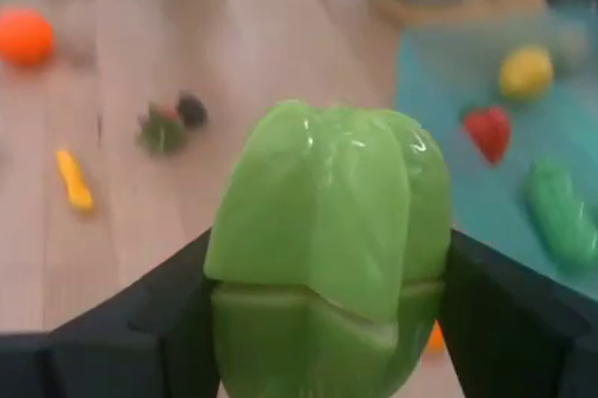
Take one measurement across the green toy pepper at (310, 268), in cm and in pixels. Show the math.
Actual size ≈ 4.9 cm
Edge pixels: (205, 259), (442, 281)
Size in the image = √((442 - 205)² + (281 - 259)²) = 238 px
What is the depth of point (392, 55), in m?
0.449
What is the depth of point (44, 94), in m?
0.399
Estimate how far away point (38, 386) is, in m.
0.036
